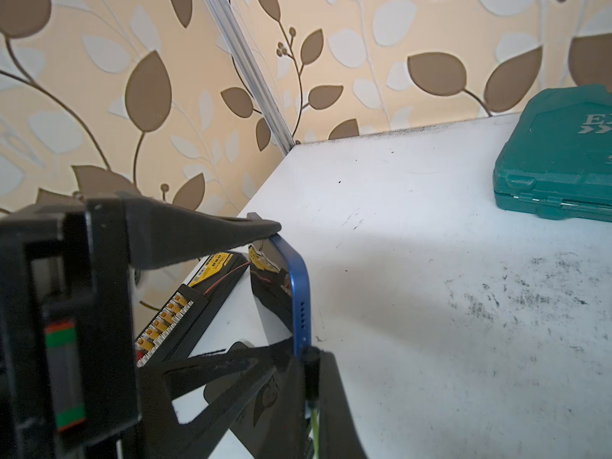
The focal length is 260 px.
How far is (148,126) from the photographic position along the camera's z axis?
1.663 feet

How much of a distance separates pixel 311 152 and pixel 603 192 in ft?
1.752

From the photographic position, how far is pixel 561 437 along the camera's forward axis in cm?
18.7

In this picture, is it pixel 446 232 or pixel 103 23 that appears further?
pixel 103 23

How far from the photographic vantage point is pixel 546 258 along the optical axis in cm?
26.8

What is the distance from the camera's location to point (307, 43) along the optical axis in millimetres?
539

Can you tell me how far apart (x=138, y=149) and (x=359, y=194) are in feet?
1.434

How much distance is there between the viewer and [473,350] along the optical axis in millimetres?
243

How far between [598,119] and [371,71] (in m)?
0.348

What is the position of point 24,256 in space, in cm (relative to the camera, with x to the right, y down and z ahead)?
(-7.9, 0.7, 7.2)

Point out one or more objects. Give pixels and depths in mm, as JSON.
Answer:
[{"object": "plug", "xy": [312, 363], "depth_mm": 88}]

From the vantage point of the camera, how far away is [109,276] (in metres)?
0.084

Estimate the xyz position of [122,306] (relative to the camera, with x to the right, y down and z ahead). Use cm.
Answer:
(-6.2, 2.4, 8.7)

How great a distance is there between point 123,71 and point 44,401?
1.856 ft

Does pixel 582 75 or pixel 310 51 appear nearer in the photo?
pixel 582 75

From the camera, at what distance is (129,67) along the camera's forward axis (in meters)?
0.472

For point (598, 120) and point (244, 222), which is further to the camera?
point (598, 120)

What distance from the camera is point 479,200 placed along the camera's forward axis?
0.350 m
